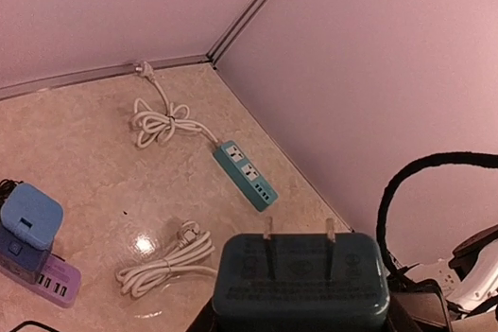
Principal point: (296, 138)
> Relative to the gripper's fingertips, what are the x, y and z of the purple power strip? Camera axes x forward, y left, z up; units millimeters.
(207, 282, -117)
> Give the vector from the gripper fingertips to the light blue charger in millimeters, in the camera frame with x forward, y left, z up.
(165, 275, -26)
